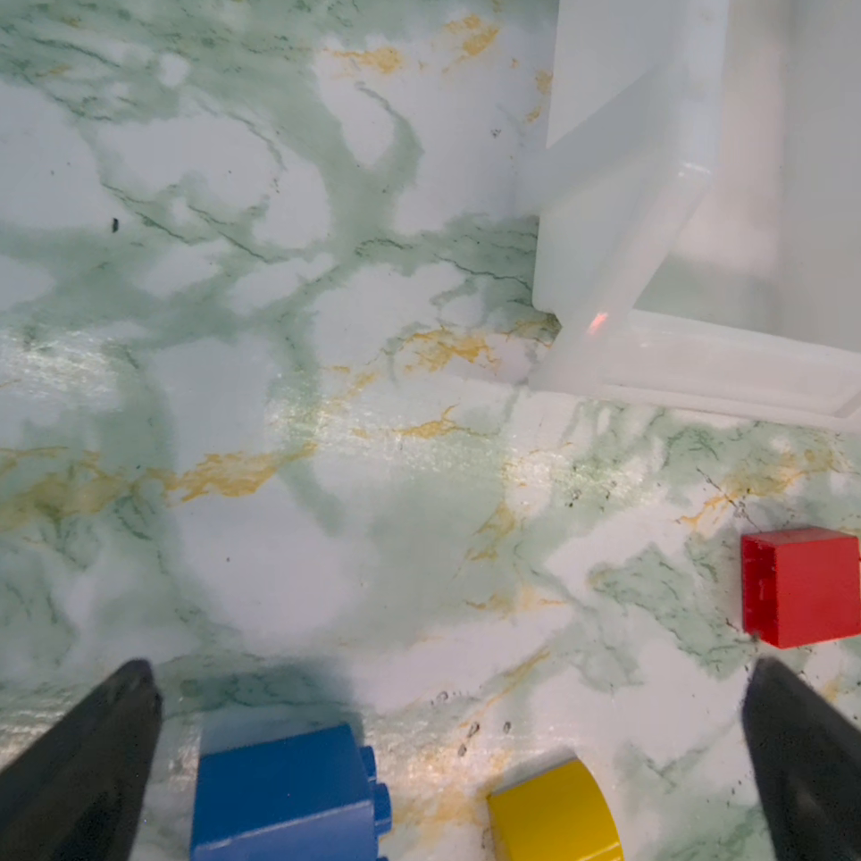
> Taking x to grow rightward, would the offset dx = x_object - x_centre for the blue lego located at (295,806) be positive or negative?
Negative.
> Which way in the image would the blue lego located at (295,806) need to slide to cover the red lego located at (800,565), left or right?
Right.
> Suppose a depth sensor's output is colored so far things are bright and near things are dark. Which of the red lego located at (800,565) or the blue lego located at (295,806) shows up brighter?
The red lego.
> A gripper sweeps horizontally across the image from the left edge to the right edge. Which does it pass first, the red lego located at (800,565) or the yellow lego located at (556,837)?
The yellow lego.
